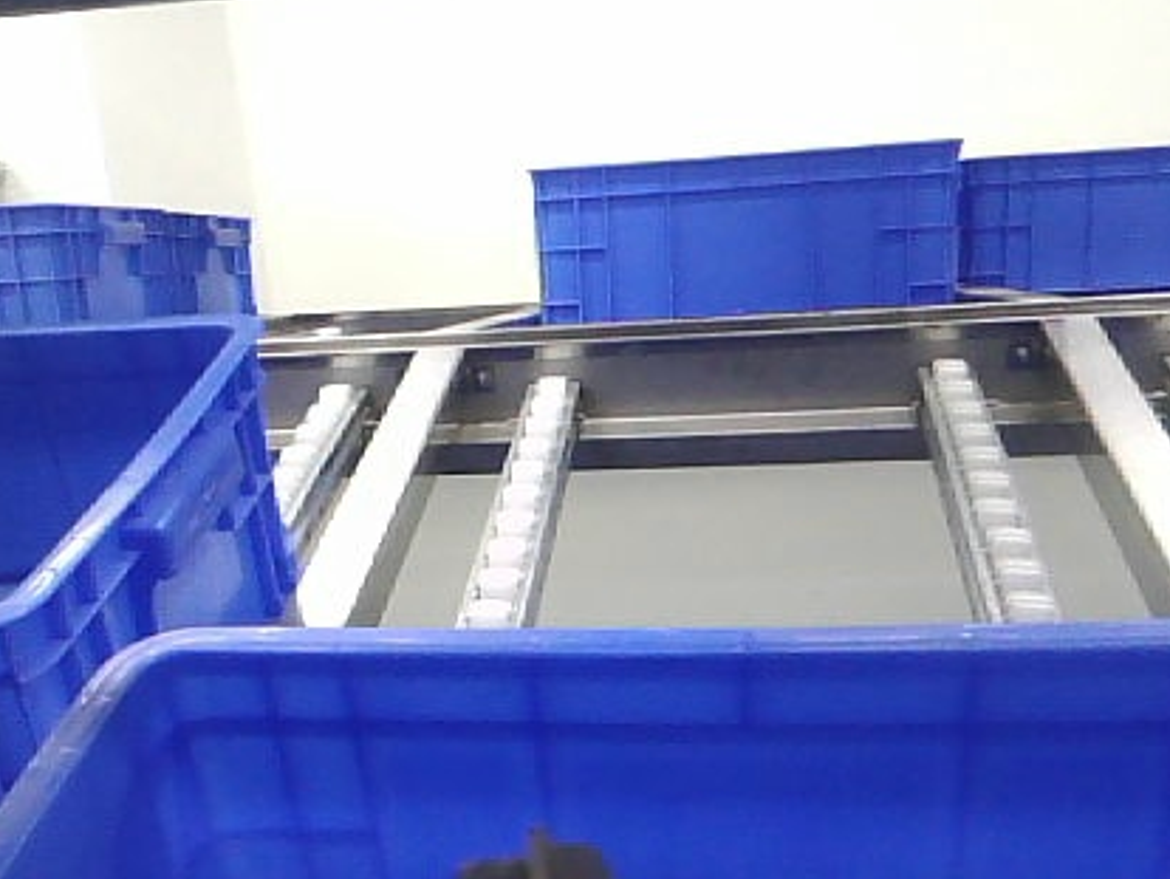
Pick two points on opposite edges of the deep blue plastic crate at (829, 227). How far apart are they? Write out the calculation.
Actual size ≈ 42.4 cm
Edge pixels: (538, 245), (953, 221)
Size in the image = √((953 - 538)² + (245 - 221)²) = 416 px
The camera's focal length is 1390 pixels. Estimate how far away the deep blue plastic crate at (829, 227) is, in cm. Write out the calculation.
Distance = focal length · actual size / size in the image = 1390 · 42.4 / 416 = 141.7 cm
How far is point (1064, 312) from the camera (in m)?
1.07
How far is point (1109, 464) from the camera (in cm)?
87.8
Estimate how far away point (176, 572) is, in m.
0.63
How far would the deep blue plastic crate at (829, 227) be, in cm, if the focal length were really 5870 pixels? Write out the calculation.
Distance = focal length · actual size / size in the image = 5870 · 42.4 / 416 = 598.3 cm
